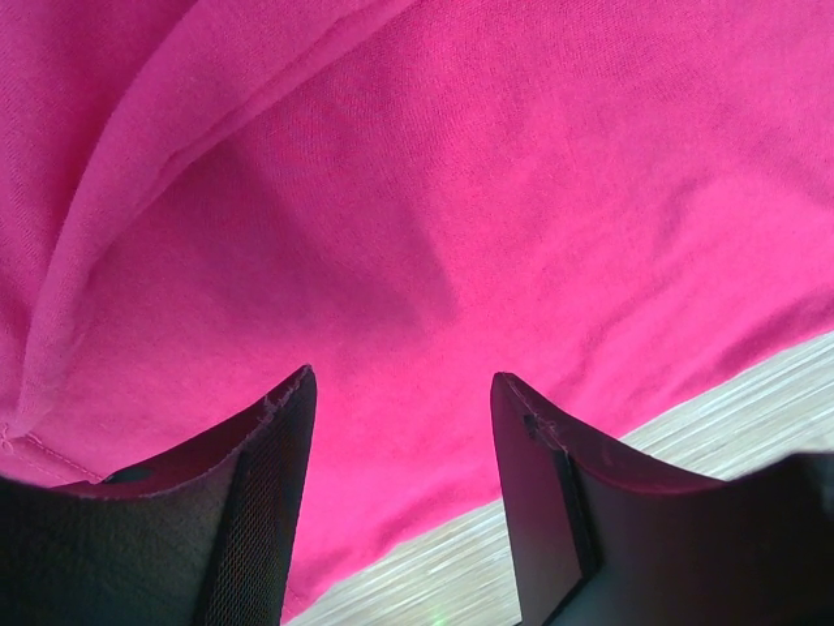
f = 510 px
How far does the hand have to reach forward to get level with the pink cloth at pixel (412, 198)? 3.8 cm
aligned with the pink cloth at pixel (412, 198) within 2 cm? No
